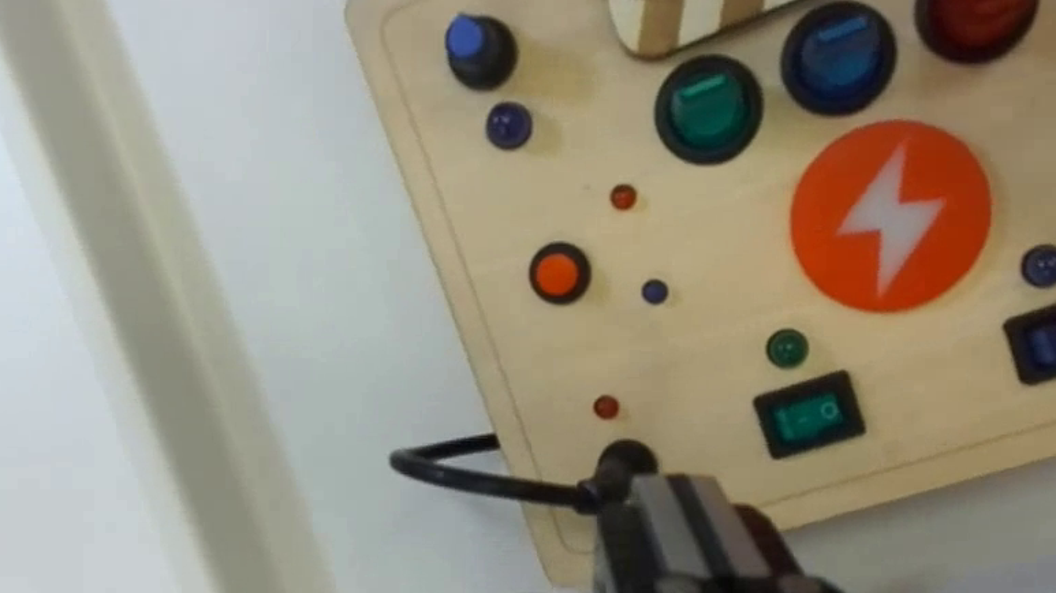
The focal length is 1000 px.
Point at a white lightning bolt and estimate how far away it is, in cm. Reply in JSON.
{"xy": [885, 217], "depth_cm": 21.1}
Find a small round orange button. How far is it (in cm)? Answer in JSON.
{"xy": [558, 265], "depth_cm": 22.6}
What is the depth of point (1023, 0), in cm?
19.2
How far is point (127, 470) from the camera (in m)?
0.307
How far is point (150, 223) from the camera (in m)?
0.289
